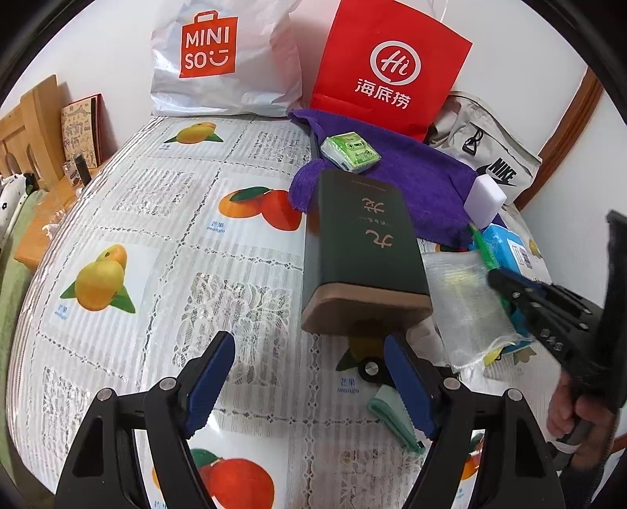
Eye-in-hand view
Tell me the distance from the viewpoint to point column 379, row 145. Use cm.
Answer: about 35.0 cm
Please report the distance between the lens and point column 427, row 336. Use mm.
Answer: about 162 mm
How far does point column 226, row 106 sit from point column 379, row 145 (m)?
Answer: about 0.253 m
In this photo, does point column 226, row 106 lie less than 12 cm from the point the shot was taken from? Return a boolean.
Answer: false
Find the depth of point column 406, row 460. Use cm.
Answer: about 13.6 cm
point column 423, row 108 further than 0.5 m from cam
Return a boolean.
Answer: false
